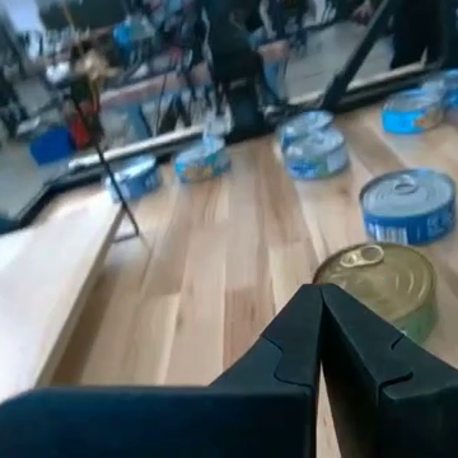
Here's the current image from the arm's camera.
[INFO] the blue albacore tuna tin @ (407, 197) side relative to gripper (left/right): Right
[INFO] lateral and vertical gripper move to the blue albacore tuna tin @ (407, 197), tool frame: 0.098 m right, 0.040 m down
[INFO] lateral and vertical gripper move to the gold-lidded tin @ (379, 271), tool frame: 0.054 m right, 0.067 m down
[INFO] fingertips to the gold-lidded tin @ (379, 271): 0.184 m
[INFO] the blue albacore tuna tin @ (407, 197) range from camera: 0.367 m
